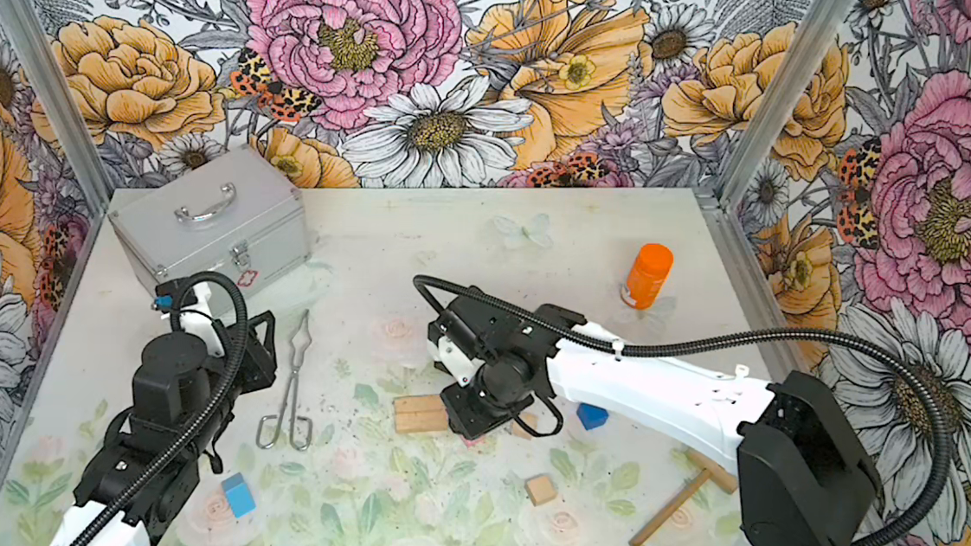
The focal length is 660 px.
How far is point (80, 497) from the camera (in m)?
0.54
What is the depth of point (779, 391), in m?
0.49
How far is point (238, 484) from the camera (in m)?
0.86
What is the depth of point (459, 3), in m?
0.99
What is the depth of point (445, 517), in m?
0.86
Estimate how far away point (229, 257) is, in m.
0.99
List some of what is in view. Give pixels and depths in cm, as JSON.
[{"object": "orange plastic bottle", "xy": [654, 262], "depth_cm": 101.5}, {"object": "metal tongs", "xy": [300, 425], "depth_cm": 93.2}, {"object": "thin wood stick", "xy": [666, 510], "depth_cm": 85.9}]
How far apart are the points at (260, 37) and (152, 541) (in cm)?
74.7
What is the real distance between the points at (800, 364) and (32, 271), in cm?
123.8
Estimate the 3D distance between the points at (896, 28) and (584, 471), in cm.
72.8
